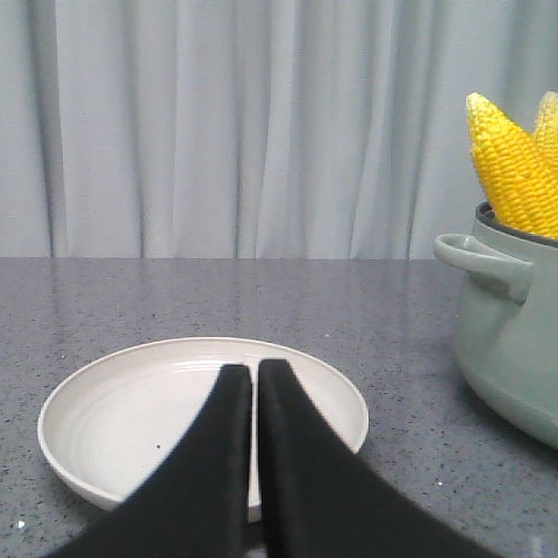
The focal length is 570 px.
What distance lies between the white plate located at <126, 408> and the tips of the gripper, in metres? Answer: 0.280m.
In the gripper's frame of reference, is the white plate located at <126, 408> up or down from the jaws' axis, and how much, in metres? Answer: 0.163m down.
